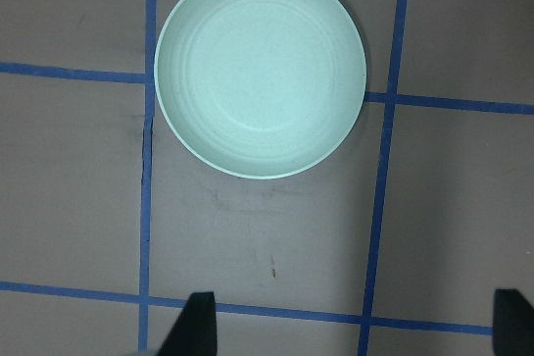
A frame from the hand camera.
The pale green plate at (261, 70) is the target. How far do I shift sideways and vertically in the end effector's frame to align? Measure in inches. left by 2.6 inches / up by 3.7 inches
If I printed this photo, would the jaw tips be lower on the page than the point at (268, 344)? no
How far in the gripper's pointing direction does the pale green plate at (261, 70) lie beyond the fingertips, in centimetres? approximately 30.0 centimetres
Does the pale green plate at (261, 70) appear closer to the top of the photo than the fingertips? yes
